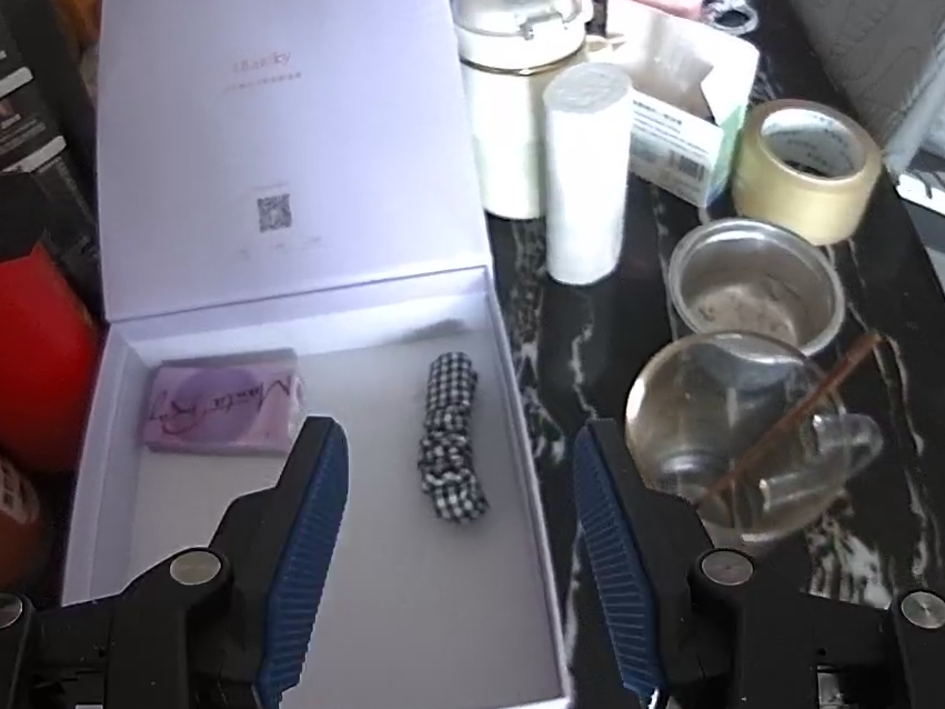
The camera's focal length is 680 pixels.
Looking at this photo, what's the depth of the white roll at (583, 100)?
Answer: 33.6 cm or so.
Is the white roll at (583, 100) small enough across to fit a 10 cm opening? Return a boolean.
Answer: True
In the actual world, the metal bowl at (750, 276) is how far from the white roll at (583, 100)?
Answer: approx 15.3 cm
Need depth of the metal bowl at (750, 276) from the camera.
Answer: Roughly 38.6 cm from the viewpoint.
